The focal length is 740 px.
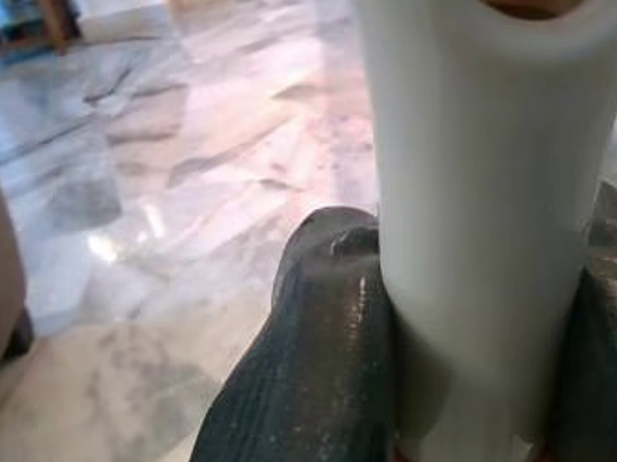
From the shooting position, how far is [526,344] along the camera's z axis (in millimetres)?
72

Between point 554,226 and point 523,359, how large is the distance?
0.017m

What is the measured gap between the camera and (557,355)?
0.244ft

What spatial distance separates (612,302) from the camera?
0.220 ft

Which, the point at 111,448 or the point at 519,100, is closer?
the point at 519,100

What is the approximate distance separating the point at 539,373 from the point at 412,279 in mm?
18

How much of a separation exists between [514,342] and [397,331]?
0.012 meters

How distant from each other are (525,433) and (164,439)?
109.8cm

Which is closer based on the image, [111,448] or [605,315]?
[605,315]

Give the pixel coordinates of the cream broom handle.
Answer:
[505,39]

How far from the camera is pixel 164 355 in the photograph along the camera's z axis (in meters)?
1.271

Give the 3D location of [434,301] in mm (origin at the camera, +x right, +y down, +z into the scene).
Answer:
(12, 7, 70)

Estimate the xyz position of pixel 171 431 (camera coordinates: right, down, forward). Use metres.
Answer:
(-0.194, 0.292, 1.129)

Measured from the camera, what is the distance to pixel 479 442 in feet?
0.265

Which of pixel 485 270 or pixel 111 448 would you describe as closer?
pixel 485 270

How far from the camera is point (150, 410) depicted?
1.175 metres

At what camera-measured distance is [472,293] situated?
0.222 feet

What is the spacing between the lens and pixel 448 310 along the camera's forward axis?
0.070 metres
